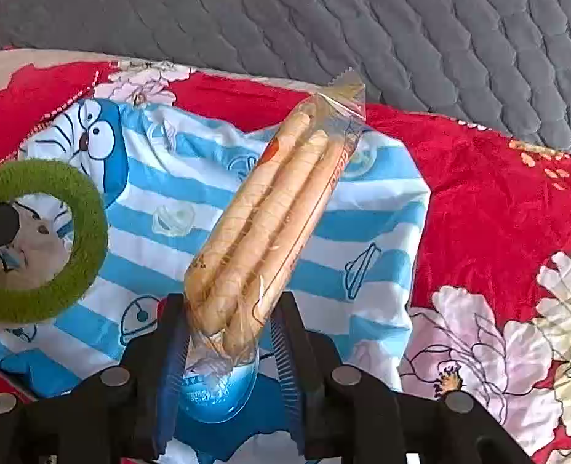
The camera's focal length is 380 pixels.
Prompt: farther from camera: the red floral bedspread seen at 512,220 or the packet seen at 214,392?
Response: The red floral bedspread

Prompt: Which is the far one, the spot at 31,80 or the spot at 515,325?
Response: The spot at 31,80

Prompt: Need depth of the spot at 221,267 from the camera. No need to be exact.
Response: About 10 cm

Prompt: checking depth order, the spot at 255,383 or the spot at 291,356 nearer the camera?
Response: The spot at 291,356

